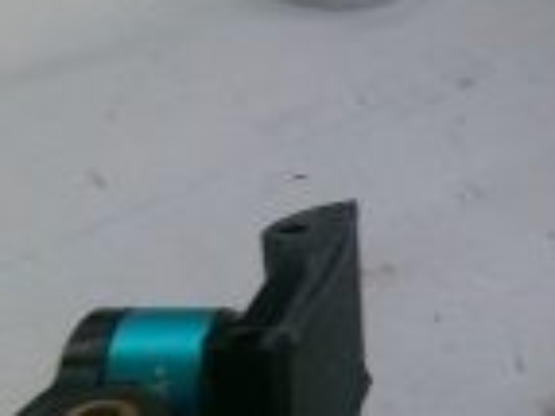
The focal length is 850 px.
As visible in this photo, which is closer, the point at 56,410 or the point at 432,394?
the point at 56,410

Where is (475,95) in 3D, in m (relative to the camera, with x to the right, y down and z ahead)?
(0.051, -0.029, 0.216)

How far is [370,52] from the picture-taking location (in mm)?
227

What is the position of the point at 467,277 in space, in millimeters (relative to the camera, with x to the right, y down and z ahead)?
(40, 15, 174)

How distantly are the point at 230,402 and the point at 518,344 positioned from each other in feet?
0.319

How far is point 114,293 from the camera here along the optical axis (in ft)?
0.558

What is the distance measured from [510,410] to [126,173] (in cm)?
9.6

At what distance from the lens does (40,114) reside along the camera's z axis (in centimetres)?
20.5

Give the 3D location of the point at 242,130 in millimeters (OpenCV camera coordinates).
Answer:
(-7, -18, 204)

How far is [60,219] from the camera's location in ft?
0.602

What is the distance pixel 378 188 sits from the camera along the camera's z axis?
192mm

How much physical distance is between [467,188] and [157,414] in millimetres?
131

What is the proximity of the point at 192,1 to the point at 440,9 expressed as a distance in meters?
0.068

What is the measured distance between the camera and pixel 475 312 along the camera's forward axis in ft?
0.547

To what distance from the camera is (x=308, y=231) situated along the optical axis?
0.333 feet

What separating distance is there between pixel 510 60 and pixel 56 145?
11.7cm

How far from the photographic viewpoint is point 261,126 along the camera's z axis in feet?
0.673

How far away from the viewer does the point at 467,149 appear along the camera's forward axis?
0.661 feet

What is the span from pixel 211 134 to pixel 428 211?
0.053m
